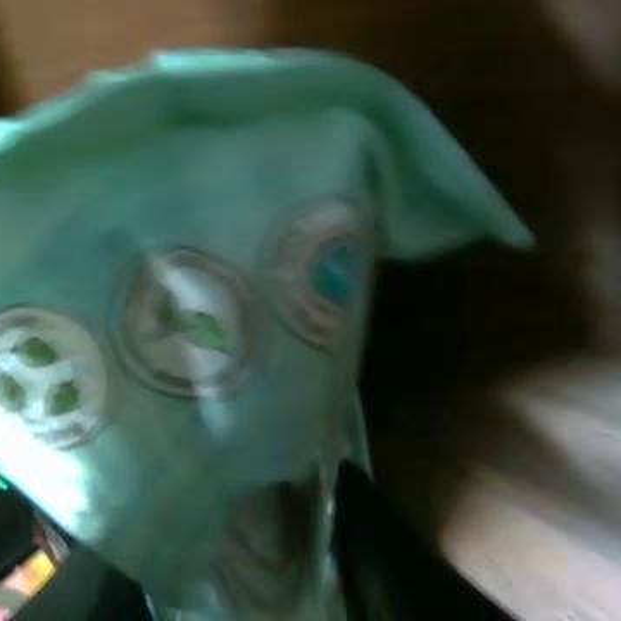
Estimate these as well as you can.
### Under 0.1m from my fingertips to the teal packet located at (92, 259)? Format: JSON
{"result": true}

